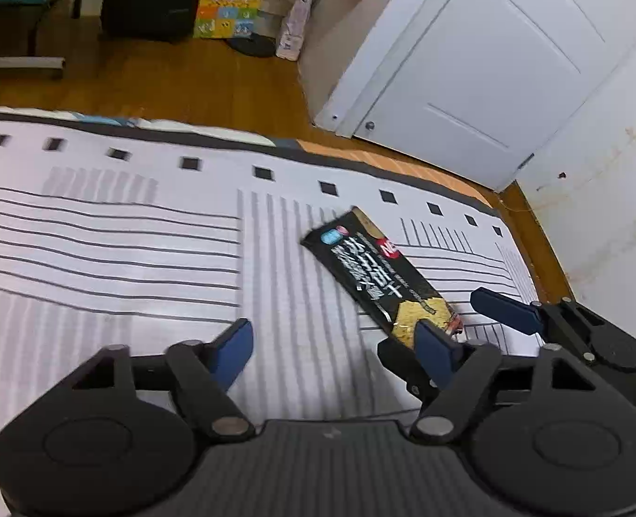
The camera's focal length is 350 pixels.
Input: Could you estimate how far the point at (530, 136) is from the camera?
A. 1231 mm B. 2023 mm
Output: A
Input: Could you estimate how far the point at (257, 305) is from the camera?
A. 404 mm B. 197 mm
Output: B
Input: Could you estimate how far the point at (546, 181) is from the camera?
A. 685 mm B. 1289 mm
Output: B
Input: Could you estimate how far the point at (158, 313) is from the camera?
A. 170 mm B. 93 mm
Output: A
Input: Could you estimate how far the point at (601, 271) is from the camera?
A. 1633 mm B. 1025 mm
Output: B
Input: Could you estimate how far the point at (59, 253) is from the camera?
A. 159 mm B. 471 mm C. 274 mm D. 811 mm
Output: A
